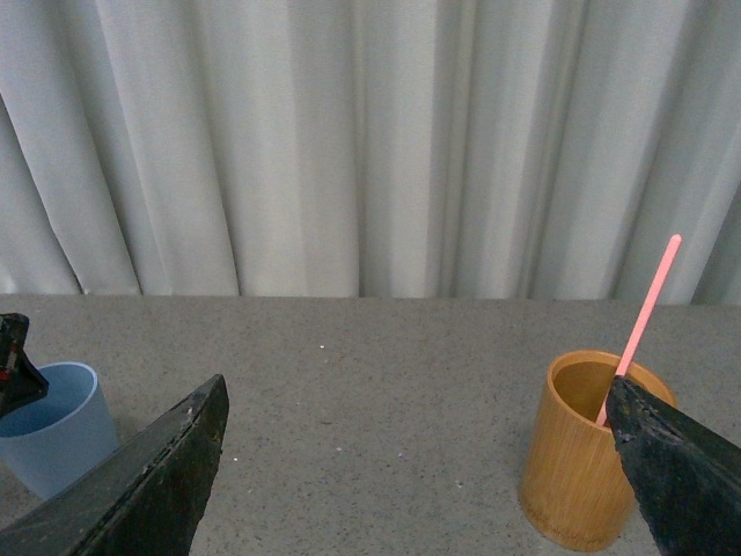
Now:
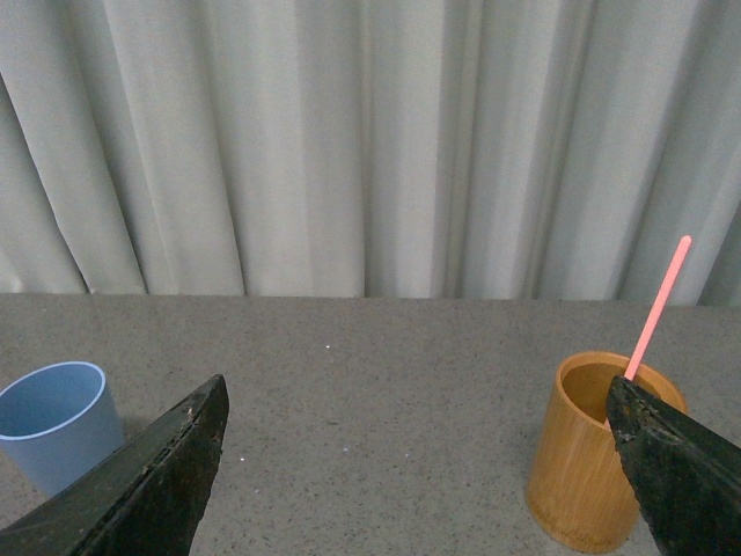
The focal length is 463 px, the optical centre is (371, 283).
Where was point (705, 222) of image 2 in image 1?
[698, 222]
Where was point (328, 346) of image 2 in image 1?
[322, 346]
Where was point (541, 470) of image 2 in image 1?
[533, 469]
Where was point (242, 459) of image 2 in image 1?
[236, 459]
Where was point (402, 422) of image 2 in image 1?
[395, 421]
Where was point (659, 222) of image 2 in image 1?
[652, 222]
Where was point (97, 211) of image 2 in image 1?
[91, 212]
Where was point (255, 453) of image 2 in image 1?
[248, 453]
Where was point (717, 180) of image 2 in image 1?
[709, 179]
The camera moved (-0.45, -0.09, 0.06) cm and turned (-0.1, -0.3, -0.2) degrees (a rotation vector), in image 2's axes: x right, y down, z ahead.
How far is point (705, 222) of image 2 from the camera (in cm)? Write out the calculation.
Same point in image 1: (698, 222)
Lens distortion: small
With the camera's turn undone = (698, 222) rotated by (0.1, 0.3, 0.2) degrees = (702, 222)
Shift in x = 702 − 705 = -3 px, too small to triangulate
Depth by eye ≈ 58.2 cm
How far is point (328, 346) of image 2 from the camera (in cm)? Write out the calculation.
Same point in image 1: (322, 346)
Lens distortion: small
With the camera's turn undone = (322, 346) rotated by (0.1, 0.3, 0.2) degrees = (324, 345)
Shift in x = 324 − 328 = -4 px, too small to triangulate
Depth by eye ≈ 55.2 cm
